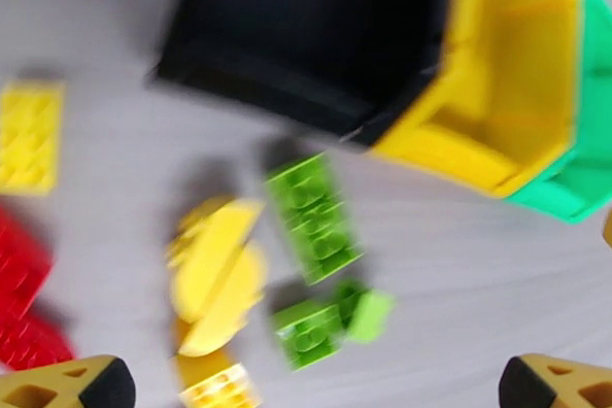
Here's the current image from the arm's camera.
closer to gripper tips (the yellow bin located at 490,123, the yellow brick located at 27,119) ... the yellow brick
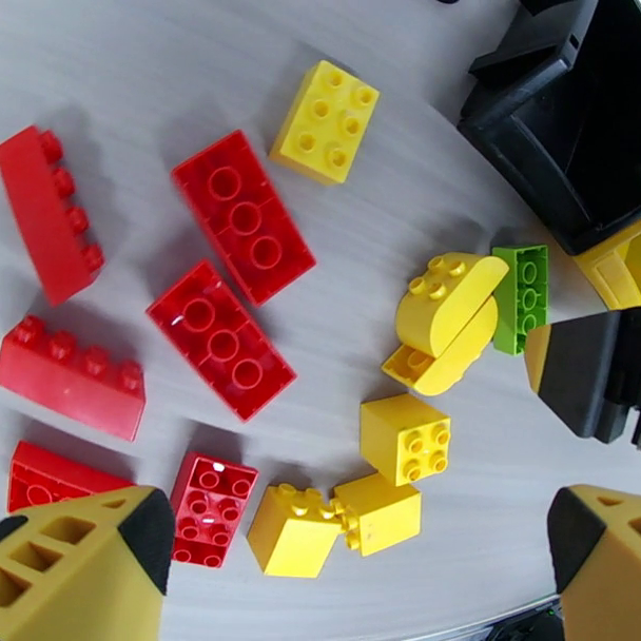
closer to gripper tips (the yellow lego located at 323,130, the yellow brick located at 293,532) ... the yellow brick
